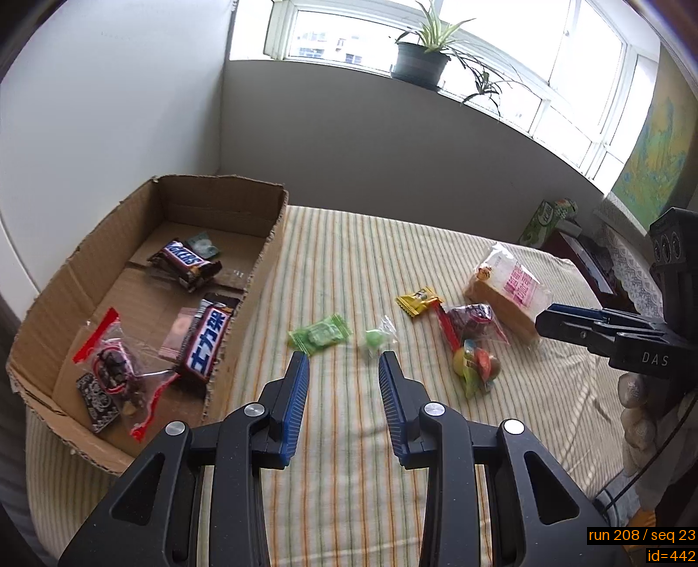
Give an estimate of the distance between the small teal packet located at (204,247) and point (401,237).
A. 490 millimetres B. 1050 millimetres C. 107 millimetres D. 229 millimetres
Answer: D
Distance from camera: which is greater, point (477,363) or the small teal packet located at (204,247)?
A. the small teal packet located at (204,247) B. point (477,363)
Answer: A
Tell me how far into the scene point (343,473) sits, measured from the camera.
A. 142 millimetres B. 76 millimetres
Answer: A
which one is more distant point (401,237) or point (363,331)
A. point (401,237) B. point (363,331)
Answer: A
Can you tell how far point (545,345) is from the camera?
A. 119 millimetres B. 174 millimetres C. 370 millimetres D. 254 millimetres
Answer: D
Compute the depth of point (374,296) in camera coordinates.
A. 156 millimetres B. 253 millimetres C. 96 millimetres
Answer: B
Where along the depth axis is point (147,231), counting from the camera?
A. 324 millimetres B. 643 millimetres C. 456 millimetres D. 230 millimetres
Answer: D
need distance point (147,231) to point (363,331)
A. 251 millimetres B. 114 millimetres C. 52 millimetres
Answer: A
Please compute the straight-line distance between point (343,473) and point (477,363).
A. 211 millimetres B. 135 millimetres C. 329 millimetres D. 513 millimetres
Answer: B
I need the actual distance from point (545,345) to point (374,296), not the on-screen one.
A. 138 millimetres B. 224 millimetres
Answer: B
